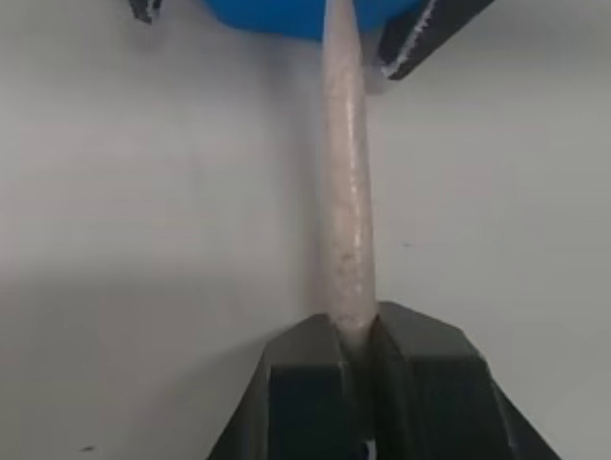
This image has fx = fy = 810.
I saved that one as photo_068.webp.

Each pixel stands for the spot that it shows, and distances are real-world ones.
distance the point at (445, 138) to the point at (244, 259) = 0.034 meters
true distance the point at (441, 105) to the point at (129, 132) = 0.043 meters
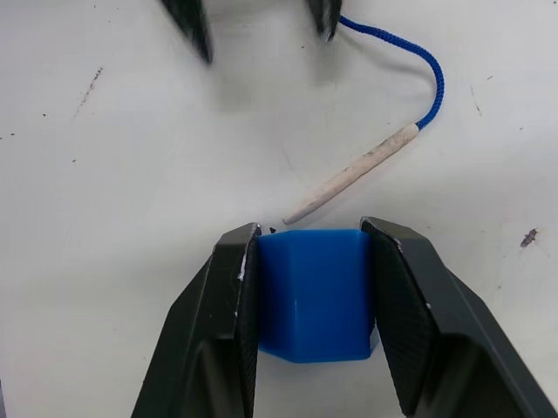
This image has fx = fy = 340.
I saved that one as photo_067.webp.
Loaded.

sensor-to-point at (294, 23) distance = 0.121 meters
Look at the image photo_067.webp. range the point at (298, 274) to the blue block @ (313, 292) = 0.005 meters
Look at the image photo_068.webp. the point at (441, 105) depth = 0.114 meters
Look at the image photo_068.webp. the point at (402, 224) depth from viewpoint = 0.109 meters
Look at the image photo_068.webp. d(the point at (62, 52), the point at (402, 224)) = 0.050 meters
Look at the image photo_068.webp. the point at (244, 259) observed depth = 0.102 meters
